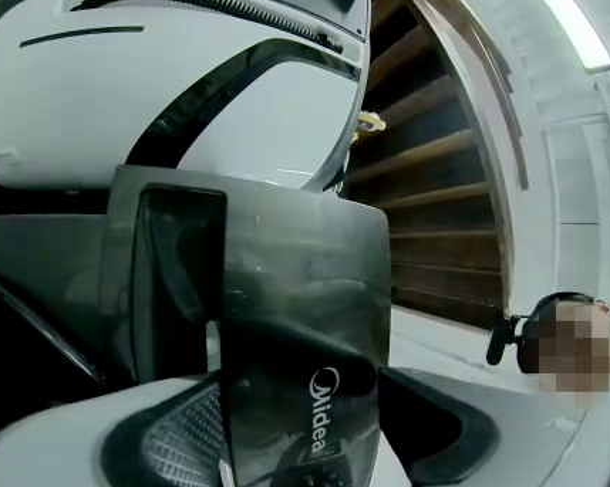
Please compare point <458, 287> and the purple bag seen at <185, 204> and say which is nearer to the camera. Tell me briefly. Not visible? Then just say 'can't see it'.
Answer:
can't see it
Between the glossy panel seen at <286, 321> and point <384, 115>, how far is it? (in mm) Answer in a sentence. Not visible? Then just say 'can't see it'.
Answer:
The direct distance between point <384, 115> and the glossy panel seen at <286, 321> works out to 1464 millimetres.
